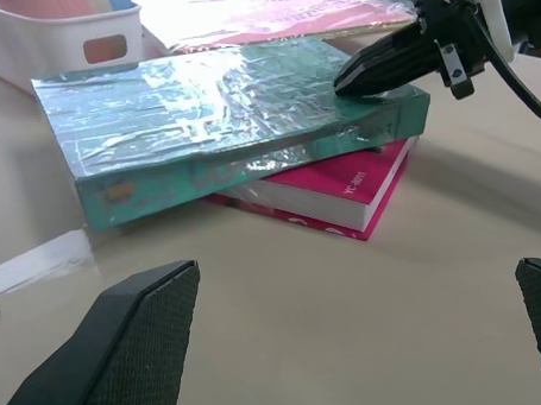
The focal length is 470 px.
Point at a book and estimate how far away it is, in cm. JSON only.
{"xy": [338, 195], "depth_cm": 27.4}
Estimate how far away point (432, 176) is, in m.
0.349
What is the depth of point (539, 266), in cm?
9.4
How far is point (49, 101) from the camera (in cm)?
31.3
